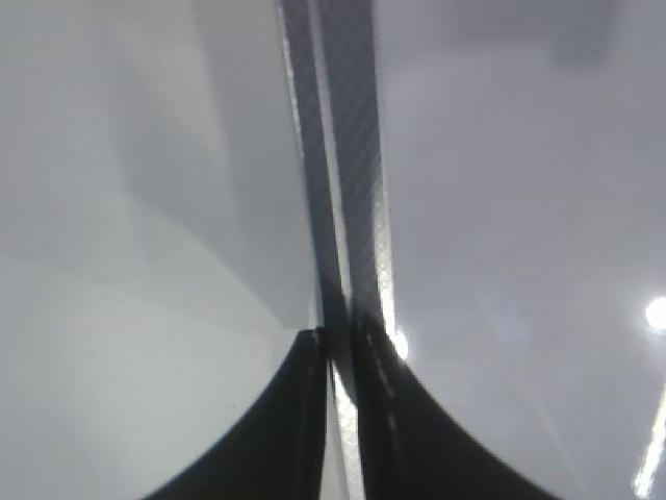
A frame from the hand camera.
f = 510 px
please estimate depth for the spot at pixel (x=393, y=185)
11.5 centimeters.
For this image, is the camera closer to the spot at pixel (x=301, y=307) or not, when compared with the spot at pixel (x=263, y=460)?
No.
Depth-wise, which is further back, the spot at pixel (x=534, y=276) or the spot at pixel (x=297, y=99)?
The spot at pixel (x=534, y=276).
